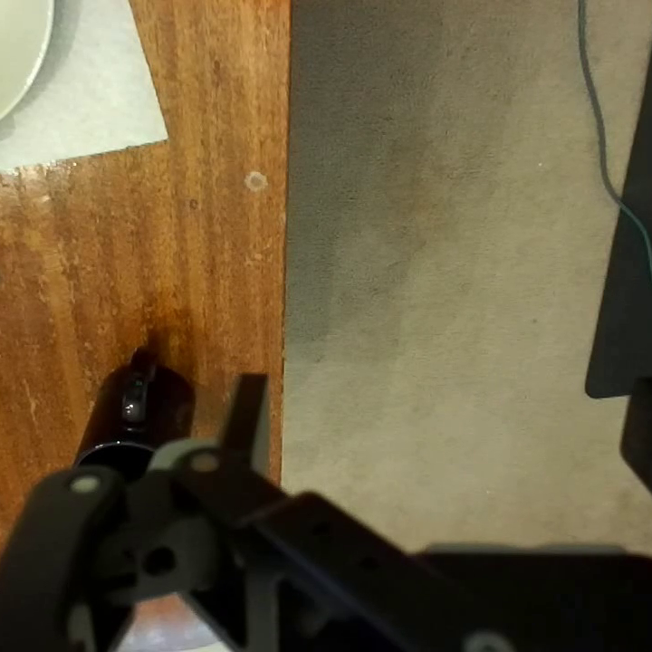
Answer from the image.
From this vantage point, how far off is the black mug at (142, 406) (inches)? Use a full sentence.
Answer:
The black mug at (142, 406) has a depth from the camera of 19.1 inches.
